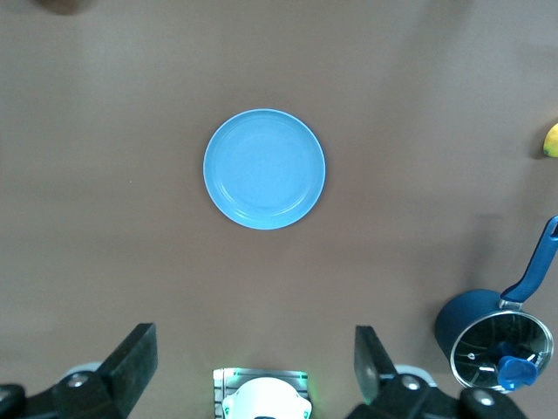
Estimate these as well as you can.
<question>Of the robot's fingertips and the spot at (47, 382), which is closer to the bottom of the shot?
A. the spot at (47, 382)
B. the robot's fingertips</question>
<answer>A</answer>
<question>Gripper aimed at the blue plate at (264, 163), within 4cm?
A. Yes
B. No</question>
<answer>B</answer>
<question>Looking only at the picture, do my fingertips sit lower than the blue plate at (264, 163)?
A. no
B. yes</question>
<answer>B</answer>
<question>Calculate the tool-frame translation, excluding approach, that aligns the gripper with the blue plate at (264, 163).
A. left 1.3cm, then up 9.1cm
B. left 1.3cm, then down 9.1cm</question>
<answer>A</answer>
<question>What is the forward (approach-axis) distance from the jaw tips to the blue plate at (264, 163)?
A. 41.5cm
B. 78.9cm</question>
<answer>A</answer>
